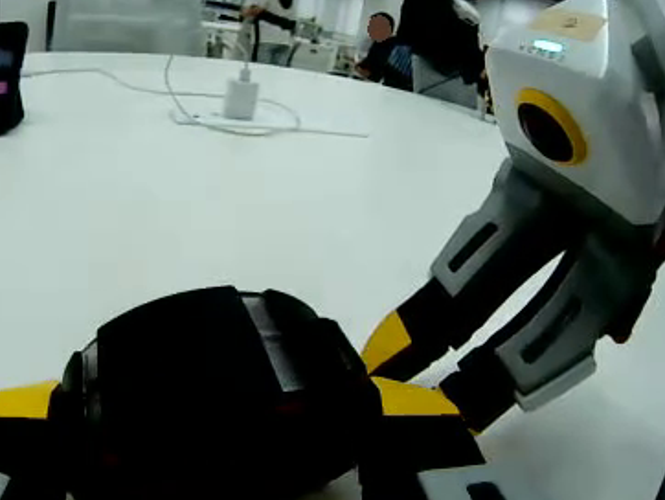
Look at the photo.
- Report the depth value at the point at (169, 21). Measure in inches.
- 36.8in
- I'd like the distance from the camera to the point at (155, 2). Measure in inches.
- 34.9in
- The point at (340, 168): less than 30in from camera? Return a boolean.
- true
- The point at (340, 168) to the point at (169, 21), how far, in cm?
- 89.3cm
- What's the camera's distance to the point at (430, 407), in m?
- 0.097m
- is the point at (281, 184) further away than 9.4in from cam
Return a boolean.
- true
